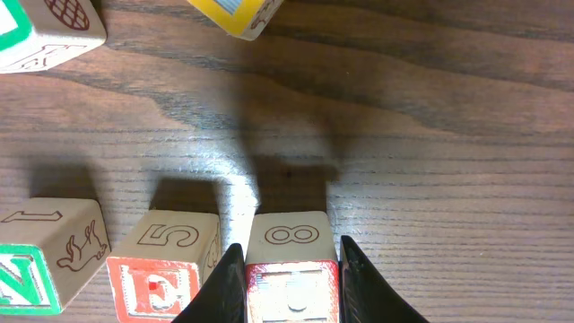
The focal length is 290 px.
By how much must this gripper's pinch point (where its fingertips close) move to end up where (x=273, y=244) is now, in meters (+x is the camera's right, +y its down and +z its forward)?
(-0.004, -0.007, 0.002)

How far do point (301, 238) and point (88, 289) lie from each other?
11.1 cm

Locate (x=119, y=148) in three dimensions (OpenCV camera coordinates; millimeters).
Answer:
(-63, -5, 111)

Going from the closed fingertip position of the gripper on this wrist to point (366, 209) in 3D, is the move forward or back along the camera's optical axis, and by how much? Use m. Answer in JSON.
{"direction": "forward", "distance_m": 0.023}

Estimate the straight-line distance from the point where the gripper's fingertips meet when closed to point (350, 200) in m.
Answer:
0.039

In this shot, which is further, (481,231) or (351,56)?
(481,231)

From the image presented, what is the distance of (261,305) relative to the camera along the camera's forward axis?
9.0cm

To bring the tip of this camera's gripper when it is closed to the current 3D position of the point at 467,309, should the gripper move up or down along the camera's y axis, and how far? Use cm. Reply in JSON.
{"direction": "down", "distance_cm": 3.5}

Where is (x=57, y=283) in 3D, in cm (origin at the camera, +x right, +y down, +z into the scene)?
(-7.7, 4.2, 9.8)

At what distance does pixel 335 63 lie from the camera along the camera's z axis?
0.325 ft

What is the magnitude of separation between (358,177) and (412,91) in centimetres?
3.6

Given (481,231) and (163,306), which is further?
(481,231)

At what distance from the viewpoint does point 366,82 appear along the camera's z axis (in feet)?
0.331

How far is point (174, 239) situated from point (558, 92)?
0.471 feet

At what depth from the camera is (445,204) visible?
4.58 inches

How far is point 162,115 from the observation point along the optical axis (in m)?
0.106

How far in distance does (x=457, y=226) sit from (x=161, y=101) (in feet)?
0.416

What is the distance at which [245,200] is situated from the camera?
11.8cm

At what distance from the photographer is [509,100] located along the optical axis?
102 millimetres

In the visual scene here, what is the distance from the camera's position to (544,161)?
109mm

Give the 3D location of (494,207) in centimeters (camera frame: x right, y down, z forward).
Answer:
(8.5, 1.9, 11.7)

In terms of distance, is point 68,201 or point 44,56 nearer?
point 44,56

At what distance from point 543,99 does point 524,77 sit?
0.45 inches

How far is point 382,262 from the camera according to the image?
0.127m

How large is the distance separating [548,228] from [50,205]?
20.2 cm
